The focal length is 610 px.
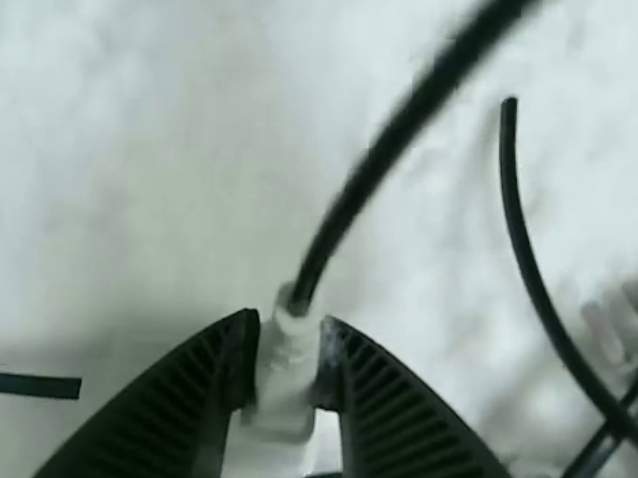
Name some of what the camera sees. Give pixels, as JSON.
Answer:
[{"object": "white plug", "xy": [279, 399]}]

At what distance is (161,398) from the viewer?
102 millimetres

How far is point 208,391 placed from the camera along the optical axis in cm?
10.6

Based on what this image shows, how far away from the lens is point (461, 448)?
9.3cm

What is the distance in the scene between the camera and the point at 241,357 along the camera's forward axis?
0.120m

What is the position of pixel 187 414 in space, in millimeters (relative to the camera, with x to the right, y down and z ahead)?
(-22, 29, 100)

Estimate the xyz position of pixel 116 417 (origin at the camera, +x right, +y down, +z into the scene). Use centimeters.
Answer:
(-3.2, 2.8, 9.7)

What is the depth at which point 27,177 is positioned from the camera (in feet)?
0.529

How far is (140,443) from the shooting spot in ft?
0.303

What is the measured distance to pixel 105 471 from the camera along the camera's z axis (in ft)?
0.282

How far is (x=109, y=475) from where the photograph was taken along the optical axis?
85mm
